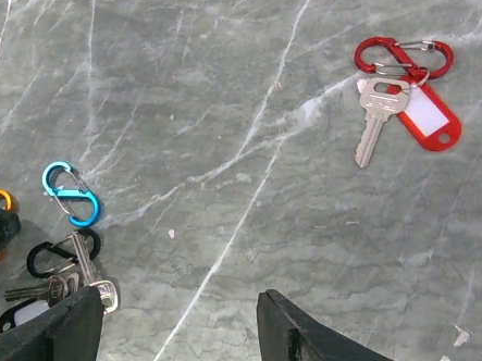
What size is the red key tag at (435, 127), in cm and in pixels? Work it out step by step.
Real size ≈ 3.5 cm
Endpoints: (410, 98), (451, 145)
Size in pixels = √((451 − 410)² + (145 − 98)²) = 62 px
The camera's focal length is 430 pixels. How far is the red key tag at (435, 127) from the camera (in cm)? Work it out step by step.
Distance = focal length × real size / size in pixels = 430 × 3.5 / 62 = 24.3 cm
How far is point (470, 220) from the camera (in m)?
0.222
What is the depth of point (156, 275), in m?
0.259
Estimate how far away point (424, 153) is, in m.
0.233
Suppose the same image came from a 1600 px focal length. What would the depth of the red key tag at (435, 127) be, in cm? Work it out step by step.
Distance = focal length × real size / size in pixels = 1600 × 3.5 / 62 = 90.3 cm
